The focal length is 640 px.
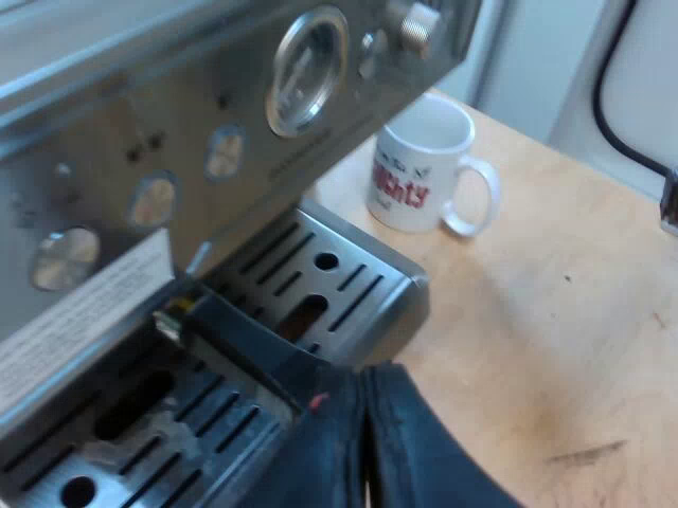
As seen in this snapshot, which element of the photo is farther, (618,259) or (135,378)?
(618,259)

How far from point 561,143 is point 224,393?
1.13 m

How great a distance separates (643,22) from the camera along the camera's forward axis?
1.10 meters

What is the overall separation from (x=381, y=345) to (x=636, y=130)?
3.217 feet

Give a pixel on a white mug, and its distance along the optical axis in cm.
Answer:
(424, 164), 52.3 cm

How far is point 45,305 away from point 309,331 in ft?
0.87

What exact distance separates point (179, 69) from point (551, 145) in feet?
4.25

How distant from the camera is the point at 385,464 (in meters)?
0.09

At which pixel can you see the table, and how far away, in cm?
[551, 318], 53.8 cm

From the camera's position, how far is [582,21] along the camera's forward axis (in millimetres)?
1175

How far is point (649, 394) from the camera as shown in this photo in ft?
1.64

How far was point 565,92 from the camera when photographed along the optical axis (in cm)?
126.5

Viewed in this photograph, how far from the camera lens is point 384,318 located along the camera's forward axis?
0.44 m

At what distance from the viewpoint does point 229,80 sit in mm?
188

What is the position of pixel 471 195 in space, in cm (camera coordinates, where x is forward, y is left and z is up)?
(63.0, -12.2, 7.3)

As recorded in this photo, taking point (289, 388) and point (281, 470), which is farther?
point (289, 388)

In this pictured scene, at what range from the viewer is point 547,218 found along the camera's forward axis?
62.1 cm

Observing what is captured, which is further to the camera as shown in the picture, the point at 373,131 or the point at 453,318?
the point at 453,318

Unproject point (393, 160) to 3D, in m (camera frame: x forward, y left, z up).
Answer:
(0.537, -0.039, 0.092)
